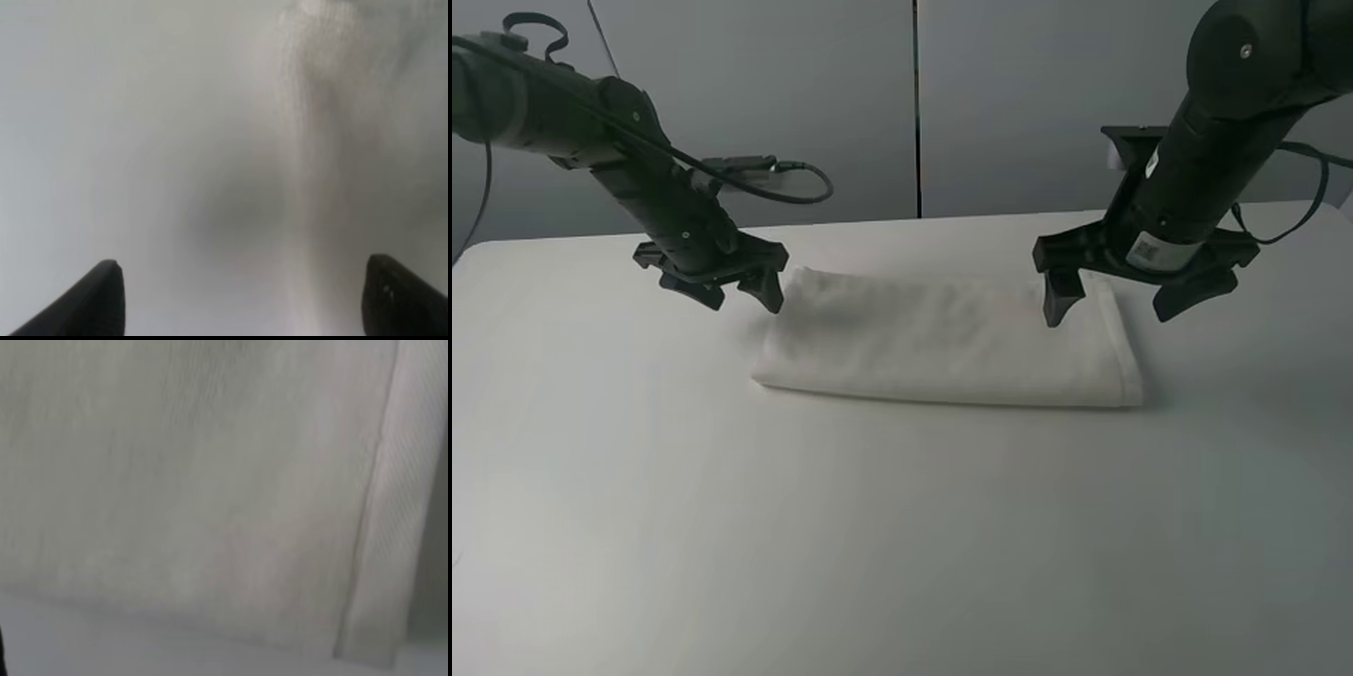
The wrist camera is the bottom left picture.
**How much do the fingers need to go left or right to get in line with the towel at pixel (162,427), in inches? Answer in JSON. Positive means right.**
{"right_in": -0.9}

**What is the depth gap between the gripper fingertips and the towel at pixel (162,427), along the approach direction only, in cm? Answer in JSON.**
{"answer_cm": 9.9}

